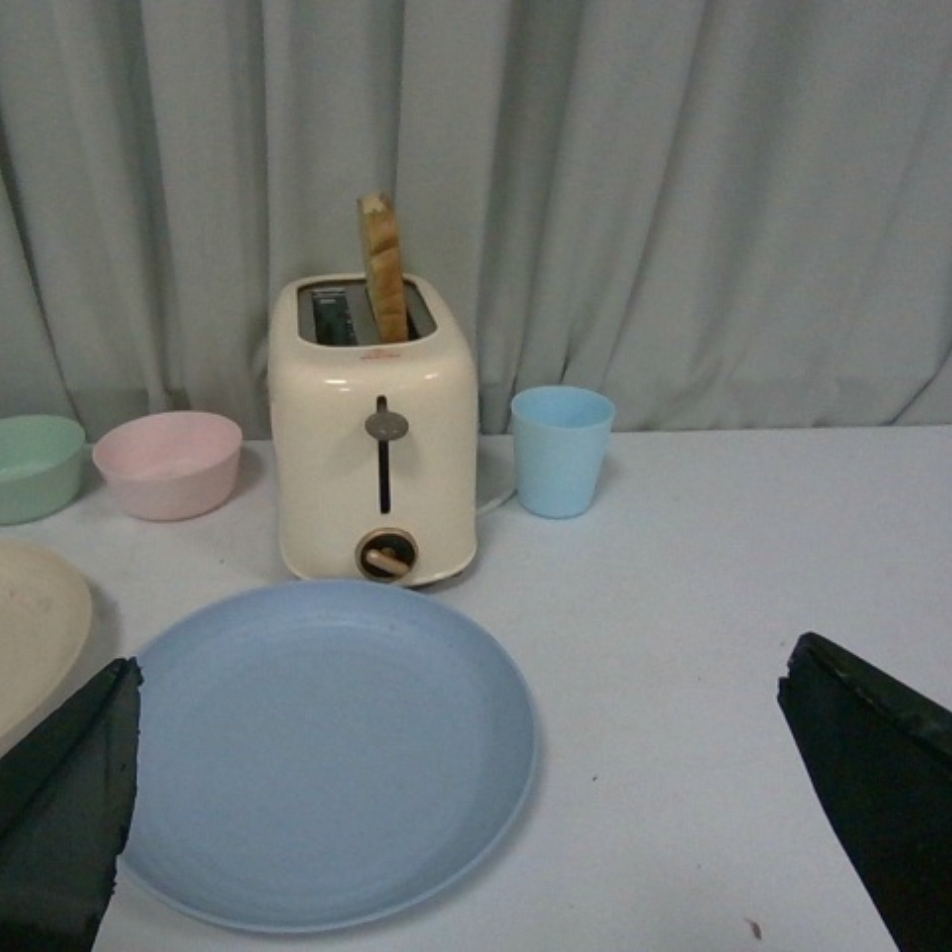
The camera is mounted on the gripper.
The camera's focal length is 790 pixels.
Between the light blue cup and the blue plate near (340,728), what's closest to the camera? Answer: blue plate
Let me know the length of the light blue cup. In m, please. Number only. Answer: 0.106
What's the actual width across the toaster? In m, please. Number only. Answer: 0.126
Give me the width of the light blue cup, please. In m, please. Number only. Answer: 0.064
